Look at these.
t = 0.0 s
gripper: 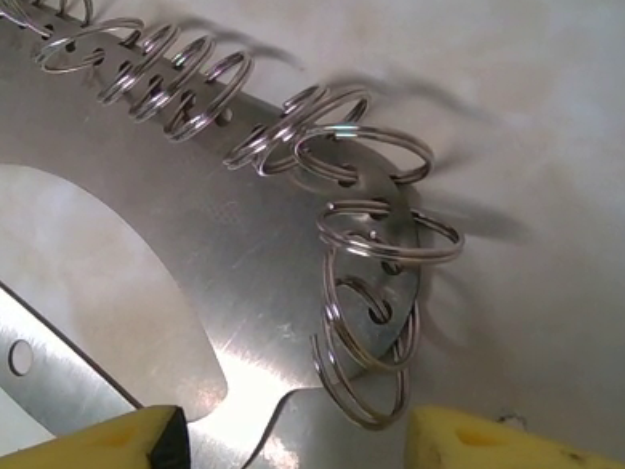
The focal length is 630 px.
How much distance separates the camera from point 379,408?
Approximately 10.6 cm
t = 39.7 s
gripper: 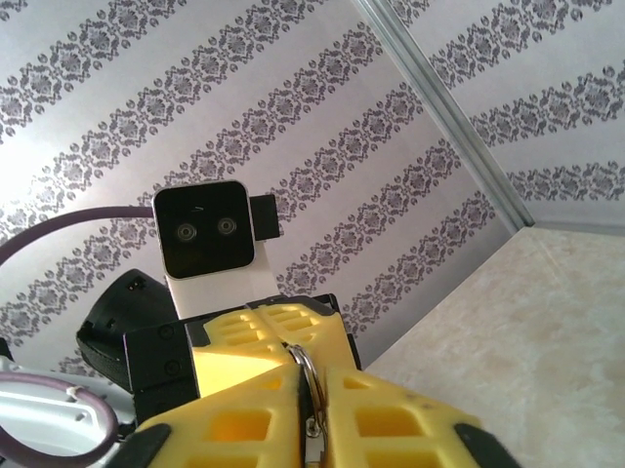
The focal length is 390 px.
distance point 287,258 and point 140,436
Approximately 67.3 cm
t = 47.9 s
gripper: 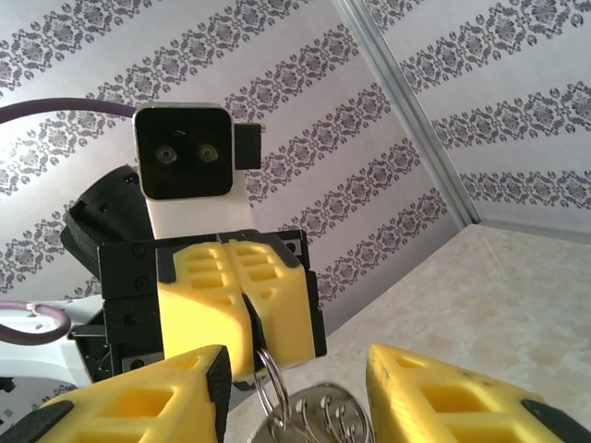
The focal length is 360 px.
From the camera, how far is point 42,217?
Approximately 65.3 cm
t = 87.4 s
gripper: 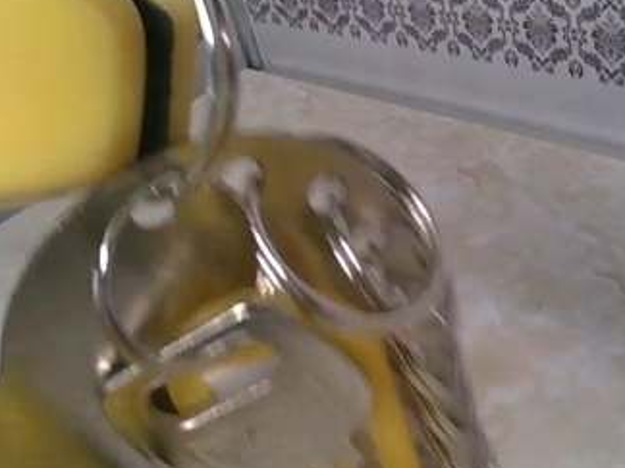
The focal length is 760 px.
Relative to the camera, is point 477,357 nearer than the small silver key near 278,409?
No
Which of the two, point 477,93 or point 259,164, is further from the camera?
Point 477,93
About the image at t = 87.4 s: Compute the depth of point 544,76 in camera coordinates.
Approximately 59.9 cm
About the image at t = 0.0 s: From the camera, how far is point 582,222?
Approximately 9.6 cm
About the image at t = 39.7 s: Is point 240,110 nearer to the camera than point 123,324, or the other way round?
Point 123,324
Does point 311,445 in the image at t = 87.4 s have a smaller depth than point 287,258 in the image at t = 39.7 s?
Yes
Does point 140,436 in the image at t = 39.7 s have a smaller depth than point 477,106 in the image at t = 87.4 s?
Yes
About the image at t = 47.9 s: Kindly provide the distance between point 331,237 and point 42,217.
Approximately 55.6 cm
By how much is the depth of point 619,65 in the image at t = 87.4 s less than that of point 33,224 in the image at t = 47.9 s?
10.8 cm
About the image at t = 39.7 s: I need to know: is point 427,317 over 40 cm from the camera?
Yes
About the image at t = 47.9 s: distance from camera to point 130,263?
Approximately 16.2 cm
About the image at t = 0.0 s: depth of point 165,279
Approximately 12.9 cm
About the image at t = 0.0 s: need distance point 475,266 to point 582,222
Approximately 1.7 cm
